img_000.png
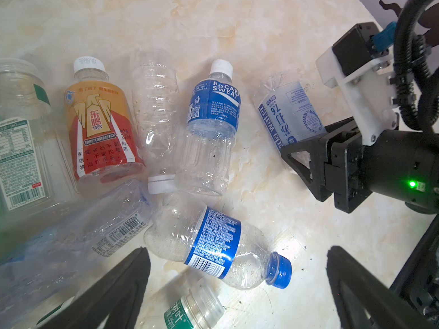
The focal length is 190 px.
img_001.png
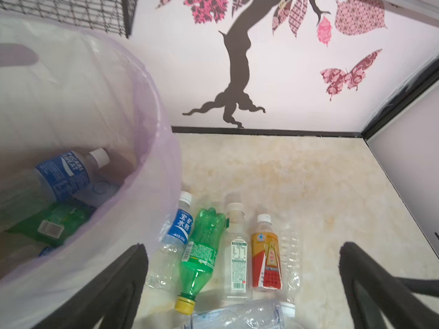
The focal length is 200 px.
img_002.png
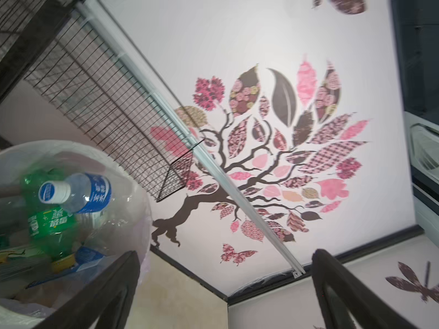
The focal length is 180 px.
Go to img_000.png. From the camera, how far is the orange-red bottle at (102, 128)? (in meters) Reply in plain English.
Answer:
0.19 meters from the camera.
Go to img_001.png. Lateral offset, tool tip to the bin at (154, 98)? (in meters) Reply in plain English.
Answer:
Close to 0.09 meters to the left.
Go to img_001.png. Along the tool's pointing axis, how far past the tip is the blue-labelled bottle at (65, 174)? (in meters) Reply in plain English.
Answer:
Roughly 0.20 meters ahead of the tips.
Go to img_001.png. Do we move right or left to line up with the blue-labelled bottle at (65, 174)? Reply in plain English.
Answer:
Should be left.
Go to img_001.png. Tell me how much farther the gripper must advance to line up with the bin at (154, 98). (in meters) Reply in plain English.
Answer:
Roughly 0.15 meters ahead of the tips.
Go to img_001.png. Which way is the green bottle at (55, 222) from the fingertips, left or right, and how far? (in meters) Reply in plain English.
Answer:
0.29 meters to the left, more or less.
